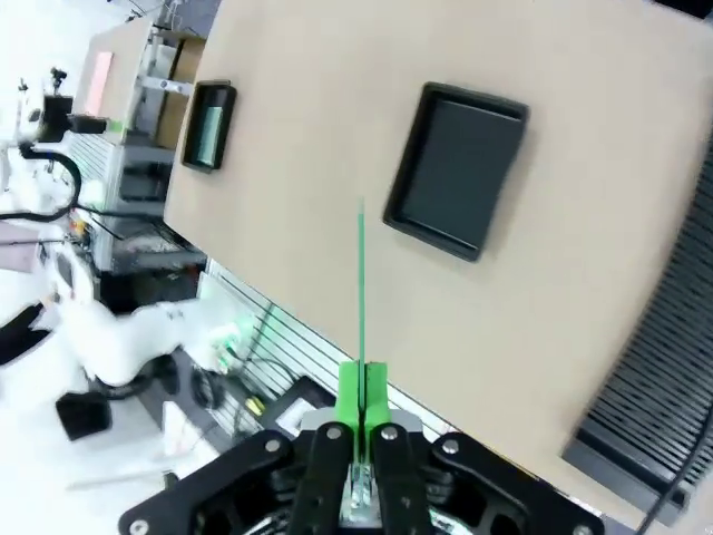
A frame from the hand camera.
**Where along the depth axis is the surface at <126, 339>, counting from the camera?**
It's roughly 717 mm from the lens.

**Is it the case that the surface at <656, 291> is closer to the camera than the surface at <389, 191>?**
yes

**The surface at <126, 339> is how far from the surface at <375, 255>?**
Close to 548 mm.

